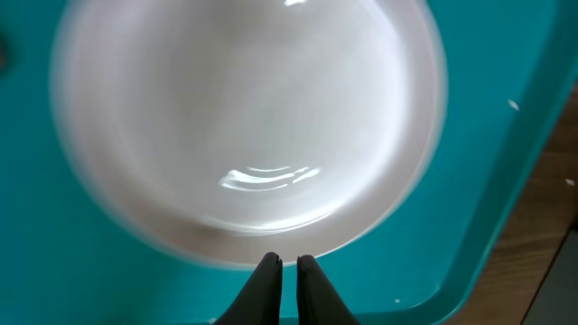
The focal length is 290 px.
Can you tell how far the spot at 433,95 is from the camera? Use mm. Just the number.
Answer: 172
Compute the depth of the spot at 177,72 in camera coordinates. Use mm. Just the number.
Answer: 151
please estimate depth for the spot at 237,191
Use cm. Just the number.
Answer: 18.9
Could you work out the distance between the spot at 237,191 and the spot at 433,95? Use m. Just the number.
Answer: 0.133
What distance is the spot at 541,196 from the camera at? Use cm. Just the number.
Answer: 22.2
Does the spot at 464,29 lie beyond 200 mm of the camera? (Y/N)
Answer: N
